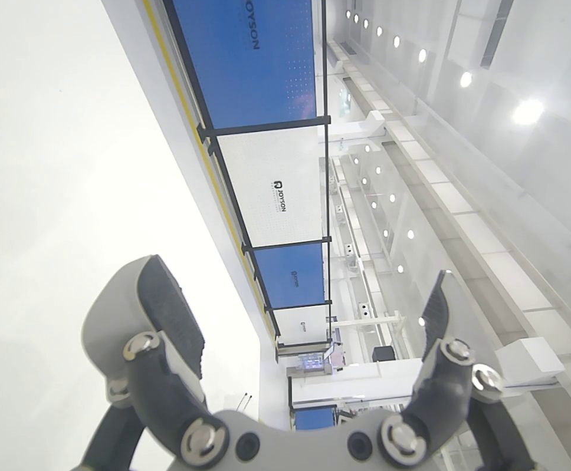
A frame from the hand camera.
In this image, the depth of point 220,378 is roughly 57.8 cm.
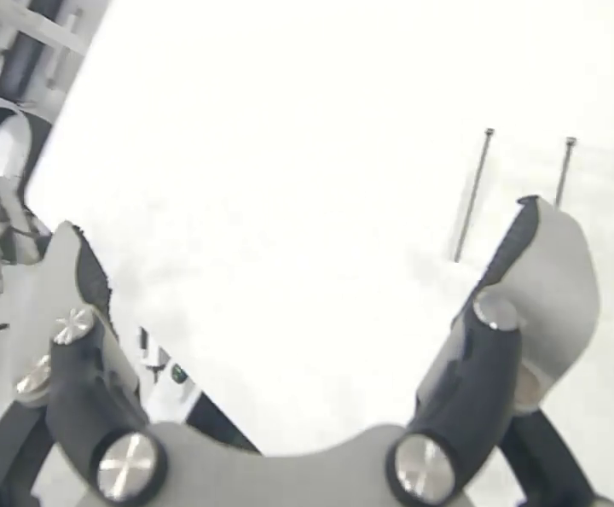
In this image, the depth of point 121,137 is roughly 52.8 cm.
